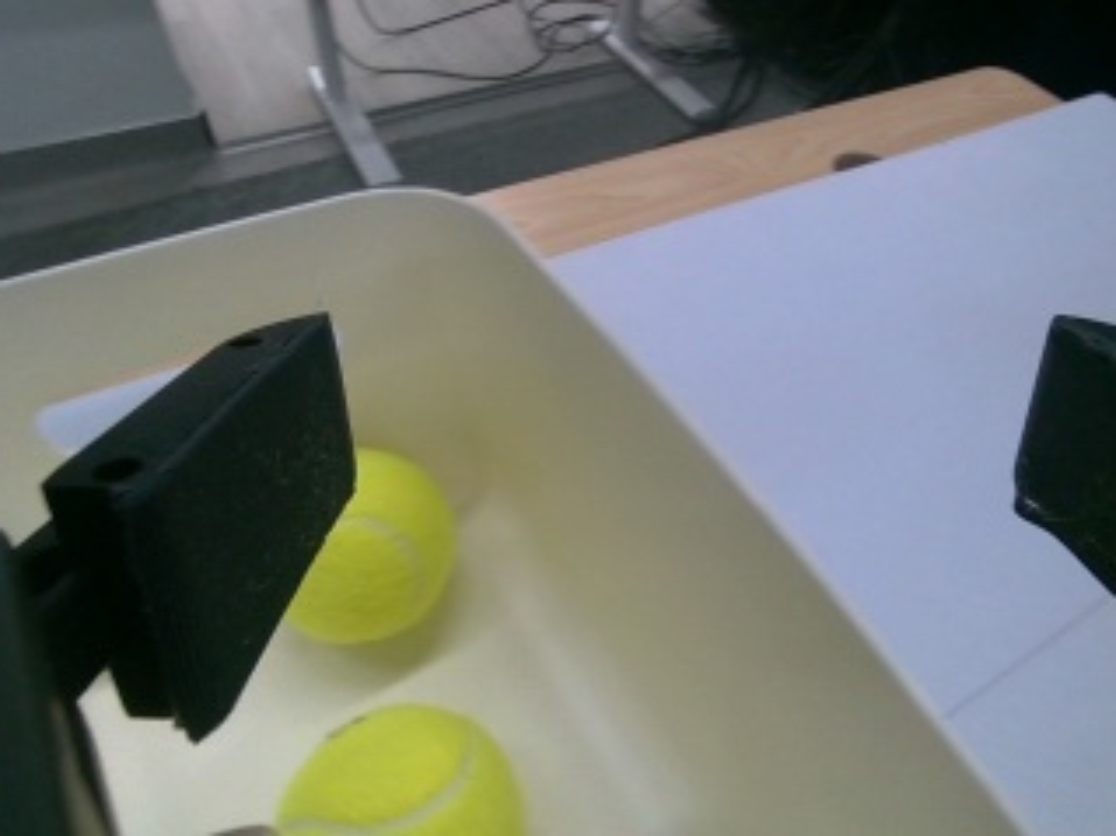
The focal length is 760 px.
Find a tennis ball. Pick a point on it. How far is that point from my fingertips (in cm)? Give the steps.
Where the fingertips would meet: at (669, 383), depth ≈ 10.8 cm
Tennis ball: at (376, 578), depth ≈ 24.7 cm
Forward = object depth - fingertip depth = 24.7 - 10.8 = 13.9 cm
Right of the fingertips ≈ -8.9 cm
Down from the fingertips ≈ 5.8 cm
Straight-line distance = sqrt(forward^2 + right^2 + down^2) = sqrt(13.9^2 + (-8.9)^2 + 5.8^2) = 17.5 cm
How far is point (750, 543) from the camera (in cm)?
16.7
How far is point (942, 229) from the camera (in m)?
0.485
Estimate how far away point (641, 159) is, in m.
0.538
